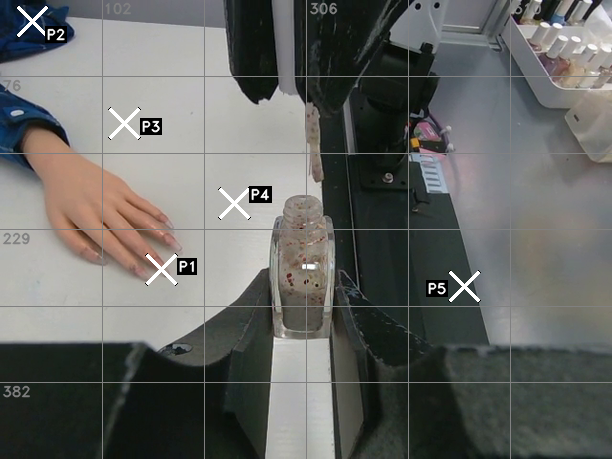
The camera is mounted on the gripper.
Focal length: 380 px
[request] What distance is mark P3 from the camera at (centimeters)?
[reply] 50.9 cm.
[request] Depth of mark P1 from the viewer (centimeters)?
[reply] 39.5 cm.
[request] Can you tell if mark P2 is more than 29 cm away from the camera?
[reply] Yes.
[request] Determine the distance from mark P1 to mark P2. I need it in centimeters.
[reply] 48.0 cm.
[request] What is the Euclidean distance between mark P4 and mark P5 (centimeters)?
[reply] 28.6 cm.
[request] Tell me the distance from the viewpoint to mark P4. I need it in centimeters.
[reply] 45.9 cm.
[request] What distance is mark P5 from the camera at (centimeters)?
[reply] 42.3 cm.
